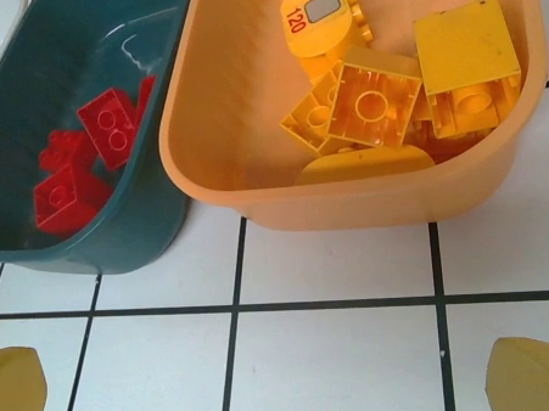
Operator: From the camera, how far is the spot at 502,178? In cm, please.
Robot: 21.2 centimetres
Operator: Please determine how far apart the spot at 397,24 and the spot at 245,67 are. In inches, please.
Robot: 3.7 inches
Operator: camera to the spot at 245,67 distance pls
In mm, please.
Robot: 301 millimetres
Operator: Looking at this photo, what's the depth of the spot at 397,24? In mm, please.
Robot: 279 millimetres
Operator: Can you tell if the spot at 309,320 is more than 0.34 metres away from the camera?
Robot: No
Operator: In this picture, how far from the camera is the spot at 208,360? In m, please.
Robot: 0.242 metres
